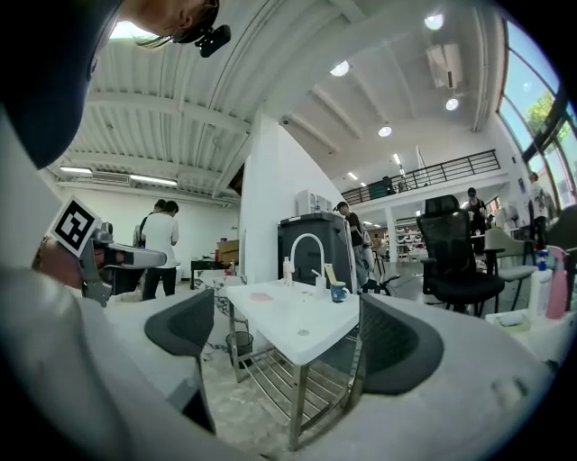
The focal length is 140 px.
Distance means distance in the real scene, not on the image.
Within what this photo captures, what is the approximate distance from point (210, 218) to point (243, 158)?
2728 millimetres

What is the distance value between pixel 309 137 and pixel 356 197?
3457 millimetres

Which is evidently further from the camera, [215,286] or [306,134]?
[306,134]

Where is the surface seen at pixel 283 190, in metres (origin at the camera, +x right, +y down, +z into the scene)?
(-0.056, -0.696, 2.434)

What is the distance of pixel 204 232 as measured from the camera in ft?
12.887

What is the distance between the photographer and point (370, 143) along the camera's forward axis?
4.770m

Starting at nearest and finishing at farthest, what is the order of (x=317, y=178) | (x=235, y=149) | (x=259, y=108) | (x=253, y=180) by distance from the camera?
(x=253, y=180), (x=259, y=108), (x=235, y=149), (x=317, y=178)

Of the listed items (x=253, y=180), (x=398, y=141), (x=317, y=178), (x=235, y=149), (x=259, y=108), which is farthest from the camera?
(x=398, y=141)

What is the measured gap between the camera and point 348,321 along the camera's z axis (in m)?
0.398

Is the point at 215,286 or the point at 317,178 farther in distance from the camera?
the point at 317,178

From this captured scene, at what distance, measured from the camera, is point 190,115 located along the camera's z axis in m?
1.244

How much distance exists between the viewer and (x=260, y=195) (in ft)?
3.986

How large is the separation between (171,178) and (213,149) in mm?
1573

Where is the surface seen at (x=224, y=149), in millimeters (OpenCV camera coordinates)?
(-1159, -1483, 2235)

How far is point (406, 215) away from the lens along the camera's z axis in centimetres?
465.6

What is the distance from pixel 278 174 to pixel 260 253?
823mm

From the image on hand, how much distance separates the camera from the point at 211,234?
4.049 meters

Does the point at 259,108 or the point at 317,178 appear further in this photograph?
the point at 317,178

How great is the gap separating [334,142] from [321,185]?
13.534ft

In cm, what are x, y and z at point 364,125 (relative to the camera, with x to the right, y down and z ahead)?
(324.1, -428.2, 440.8)

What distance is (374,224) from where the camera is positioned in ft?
18.287

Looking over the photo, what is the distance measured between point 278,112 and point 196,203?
3.836m

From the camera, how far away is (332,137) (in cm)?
539.1
